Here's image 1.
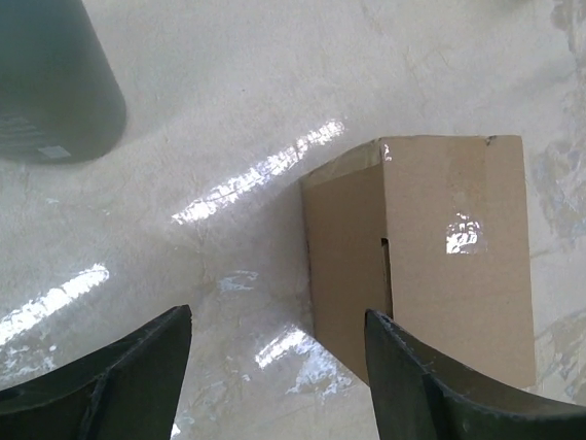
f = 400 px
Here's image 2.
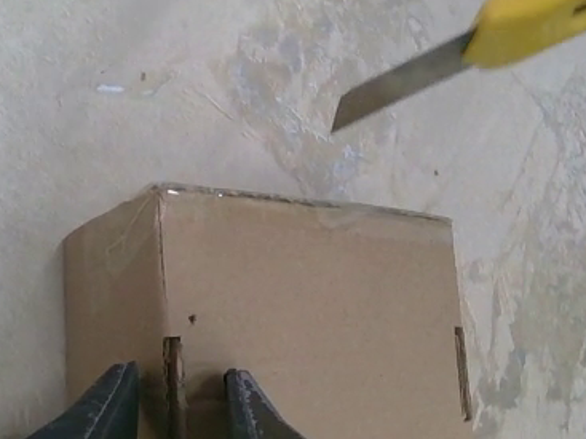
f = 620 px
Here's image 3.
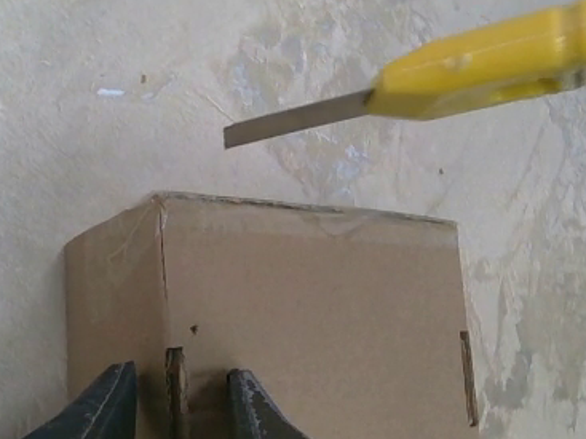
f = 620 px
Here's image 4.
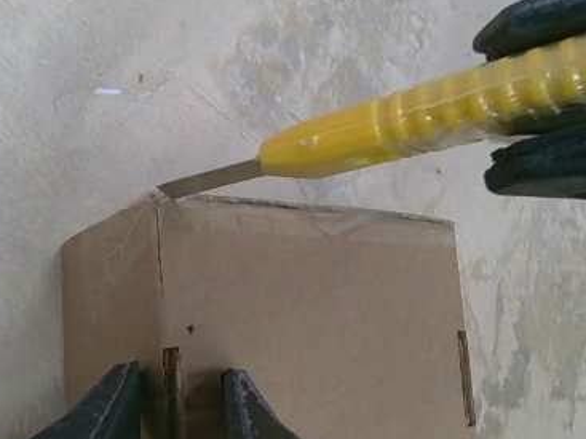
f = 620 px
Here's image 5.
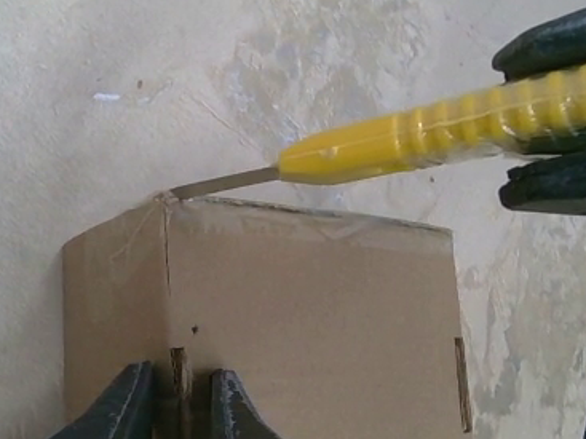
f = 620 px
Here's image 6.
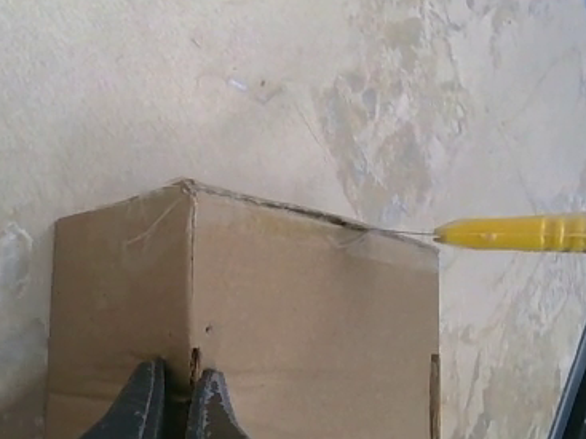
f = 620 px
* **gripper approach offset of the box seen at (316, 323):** 2.1 centimeters
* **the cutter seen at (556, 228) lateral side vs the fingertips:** Right
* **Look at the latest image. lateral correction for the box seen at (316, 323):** Right
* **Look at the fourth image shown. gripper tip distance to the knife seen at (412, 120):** 8.2 centimeters
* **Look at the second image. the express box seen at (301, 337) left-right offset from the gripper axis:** 3.1 centimeters to the right
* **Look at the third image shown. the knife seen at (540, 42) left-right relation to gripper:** Right
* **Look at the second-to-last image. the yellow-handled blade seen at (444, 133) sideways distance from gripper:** 4.3 centimeters to the right
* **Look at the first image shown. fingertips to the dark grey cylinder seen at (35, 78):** 10.8 centimeters
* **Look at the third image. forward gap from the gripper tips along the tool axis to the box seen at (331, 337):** 1.9 centimeters
